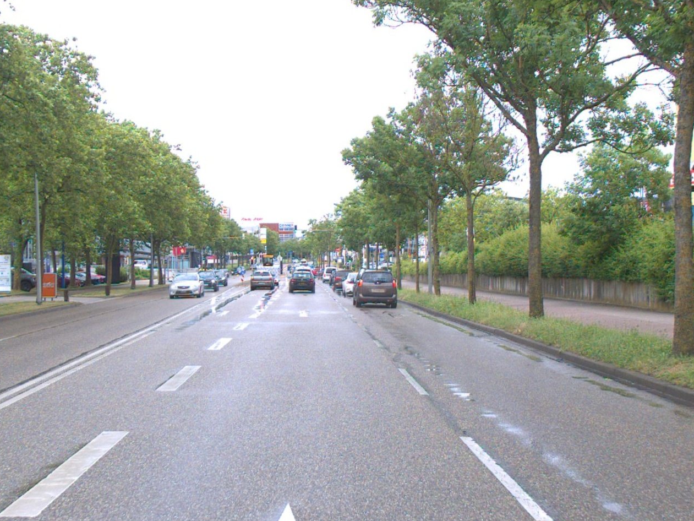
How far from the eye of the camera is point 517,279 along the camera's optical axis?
48.8 m

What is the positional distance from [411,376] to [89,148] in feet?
99.1

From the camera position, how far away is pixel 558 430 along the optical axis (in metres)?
9.08

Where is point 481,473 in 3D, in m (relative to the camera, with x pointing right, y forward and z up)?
(1.05, 6.92, -1.58)

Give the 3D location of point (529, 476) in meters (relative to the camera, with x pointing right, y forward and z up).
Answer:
(1.43, 6.96, -1.61)

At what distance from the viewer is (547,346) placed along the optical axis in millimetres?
18019

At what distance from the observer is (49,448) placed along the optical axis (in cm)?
772

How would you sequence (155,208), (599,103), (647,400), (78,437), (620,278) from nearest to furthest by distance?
1. (78,437)
2. (647,400)
3. (599,103)
4. (620,278)
5. (155,208)

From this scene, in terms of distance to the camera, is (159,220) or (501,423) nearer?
(501,423)

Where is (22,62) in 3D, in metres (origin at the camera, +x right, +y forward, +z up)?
(-10.11, 27.52, 5.87)

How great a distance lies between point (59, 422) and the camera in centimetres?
903

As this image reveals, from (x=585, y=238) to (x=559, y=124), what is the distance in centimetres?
1172

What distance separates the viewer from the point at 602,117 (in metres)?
22.1

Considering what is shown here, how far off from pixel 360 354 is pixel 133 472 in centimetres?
982

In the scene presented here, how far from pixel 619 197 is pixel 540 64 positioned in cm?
1486

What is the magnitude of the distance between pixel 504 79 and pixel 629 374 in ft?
34.1

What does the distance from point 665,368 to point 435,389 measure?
3.58 metres

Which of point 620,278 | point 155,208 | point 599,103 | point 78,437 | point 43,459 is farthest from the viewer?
point 155,208

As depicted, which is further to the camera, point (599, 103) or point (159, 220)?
point (159, 220)

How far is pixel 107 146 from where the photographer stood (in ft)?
142

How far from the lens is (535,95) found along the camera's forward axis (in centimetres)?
2210

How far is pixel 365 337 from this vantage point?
2058 cm

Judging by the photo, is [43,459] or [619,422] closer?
[43,459]
